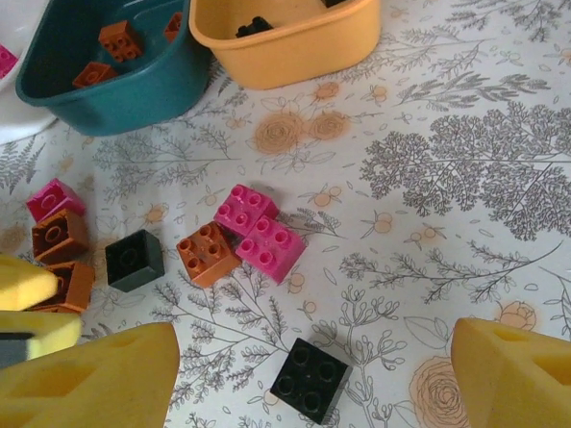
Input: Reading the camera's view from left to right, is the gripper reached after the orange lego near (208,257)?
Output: Yes
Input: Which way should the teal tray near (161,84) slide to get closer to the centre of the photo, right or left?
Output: Right
